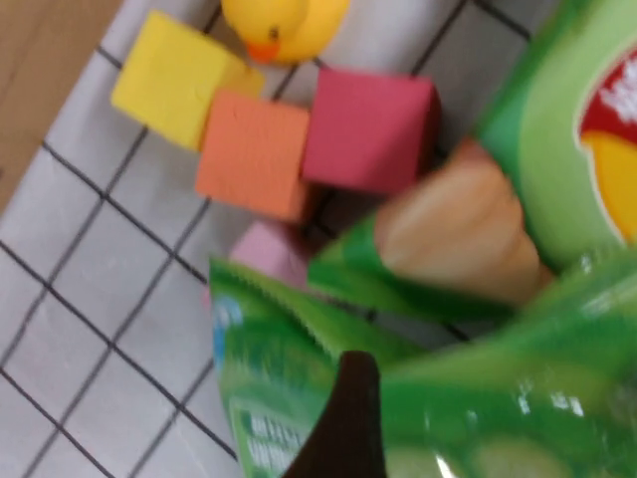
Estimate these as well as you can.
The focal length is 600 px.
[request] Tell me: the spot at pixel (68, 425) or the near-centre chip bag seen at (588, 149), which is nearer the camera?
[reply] the near-centre chip bag seen at (588, 149)
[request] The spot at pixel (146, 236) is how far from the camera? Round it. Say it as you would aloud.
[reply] twenty-six centimetres
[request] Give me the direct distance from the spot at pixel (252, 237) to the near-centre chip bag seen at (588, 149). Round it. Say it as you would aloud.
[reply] ten centimetres
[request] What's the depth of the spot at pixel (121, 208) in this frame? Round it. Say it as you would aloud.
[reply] twenty-six centimetres
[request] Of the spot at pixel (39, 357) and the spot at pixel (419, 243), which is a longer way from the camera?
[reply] the spot at pixel (39, 357)
